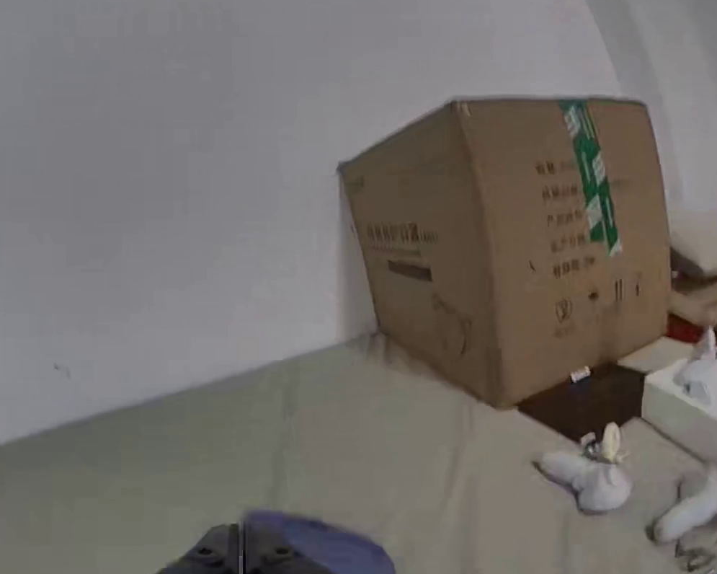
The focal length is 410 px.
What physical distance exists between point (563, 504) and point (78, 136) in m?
1.287

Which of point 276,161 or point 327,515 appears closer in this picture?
point 327,515

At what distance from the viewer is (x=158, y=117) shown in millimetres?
967

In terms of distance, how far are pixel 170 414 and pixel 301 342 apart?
0.430m

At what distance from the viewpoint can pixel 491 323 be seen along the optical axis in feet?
2.168

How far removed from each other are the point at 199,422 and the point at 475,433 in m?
0.572

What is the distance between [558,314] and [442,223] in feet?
0.835

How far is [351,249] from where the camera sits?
46.77 inches

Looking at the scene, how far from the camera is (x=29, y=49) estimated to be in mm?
802

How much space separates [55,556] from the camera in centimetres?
38.8

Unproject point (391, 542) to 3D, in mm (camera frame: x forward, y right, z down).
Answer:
(405, 53, 281)

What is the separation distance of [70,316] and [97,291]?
4.27 inches

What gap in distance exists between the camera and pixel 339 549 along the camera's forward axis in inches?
15.71

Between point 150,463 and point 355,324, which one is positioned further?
point 355,324

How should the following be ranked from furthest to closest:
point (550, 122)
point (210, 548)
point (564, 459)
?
point (550, 122), point (564, 459), point (210, 548)

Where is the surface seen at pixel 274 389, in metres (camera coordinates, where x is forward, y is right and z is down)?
(0.928, -0.195, 0.240)

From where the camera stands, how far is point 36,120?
840 millimetres

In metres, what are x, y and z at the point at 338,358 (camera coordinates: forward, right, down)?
(1.062, -0.050, 0.184)

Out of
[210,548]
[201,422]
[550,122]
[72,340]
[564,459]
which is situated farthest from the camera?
[72,340]

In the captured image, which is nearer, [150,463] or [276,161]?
[150,463]

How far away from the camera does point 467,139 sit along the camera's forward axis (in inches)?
23.31

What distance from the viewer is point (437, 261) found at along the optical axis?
788 mm

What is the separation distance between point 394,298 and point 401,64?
726mm
